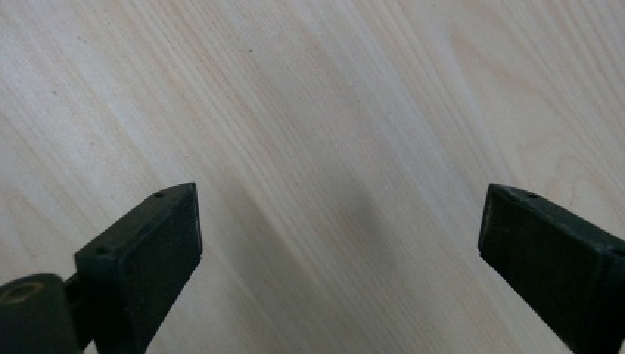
**Question:** Let me know the depth of the spot at pixel (578, 210). No need to be exact.
**Answer:** roughly 15 cm

**Question:** So how far away from us is the spot at pixel (553, 170) in this picture? No need to be exact.
**Answer:** roughly 15 cm

**Question:** Find the real distance, not the image one, between the spot at pixel (553, 170) and the spot at pixel (578, 210). No need to be exact.
**Answer:** roughly 2 cm

**Question:** Depth reading at the spot at pixel (386, 16)? No need to be exact.
**Answer:** roughly 13 cm

**Question:** What's the length of the vector from the spot at pixel (522, 326) to the spot at pixel (137, 325)? No need to be exact.
**Answer:** roughly 16 cm

**Question:** Verify: the spot at pixel (351, 314) has smaller depth from the camera than the spot at pixel (569, 334).
**Answer:** no

**Question:** Measure the straight-line distance from the spot at pixel (351, 314) to the spot at pixel (569, 334). No need to be exact.
**Answer:** roughly 8 cm

**Question:** Determine whether the spot at pixel (522, 326) or the spot at pixel (137, 325) is closer to the camera.
**Answer:** the spot at pixel (137, 325)

